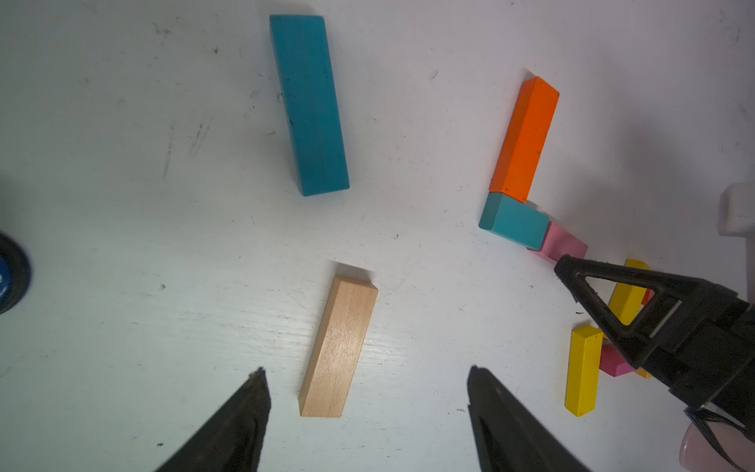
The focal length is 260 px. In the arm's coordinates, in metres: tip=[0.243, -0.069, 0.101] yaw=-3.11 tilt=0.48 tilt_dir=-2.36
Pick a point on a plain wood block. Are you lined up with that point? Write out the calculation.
Plain wood block: pixel (338, 347)
Where the gripper would land: (328, 296)
Offset right in the image ≈ 0.005 m
Offset up in the image ≈ -0.032 m
Image right, in the arm's axes = (cos(yaw), sin(yaw)) = (cos(-3.11), sin(-3.11)) = (-1.000, -0.032)
Image up, in the arm's axes = (-sin(yaw), cos(yaw)) = (0.032, -1.000)
Move = offset right × image right + offset up × image up = 0.005 × (-1.000, -0.032) + (-0.032) × (0.032, -1.000) = (-0.006, 0.032) m
New position = tip + move = (0.243, -0.069) + (-0.006, 0.032) = (0.237, -0.037) m
Distance to move = √((-0.006)² + 0.032²) = 0.033 m
Lined up (within 0.02 m)? 0.033 ≥ 0.02, so no
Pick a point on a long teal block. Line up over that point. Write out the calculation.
Long teal block: pixel (309, 106)
Where the gripper would land: (328, 296)
Offset right in the image ≈ -0.009 m
Offset up in the image ≈ 0.108 m
Image right, in the arm's axes = (cos(yaw), sin(yaw)) = (cos(-3.11), sin(-3.11)) = (-1.000, -0.032)
Image up, in the arm's axes = (-sin(yaw), cos(yaw)) = (0.032, -1.000)
Move = offset right × image right + offset up × image up = -0.009 × (-1.000, -0.032) + 0.108 × (0.032, -1.000) = (0.012, -0.108) m
New position = tip + move = (0.243, -0.069) + (0.012, -0.108) = (0.255, -0.177) m
Distance to move = √(0.012² + (-0.108)²) = 0.109 m
Already lined up (within 0.02 m)? 0.109 ≥ 0.02, so no
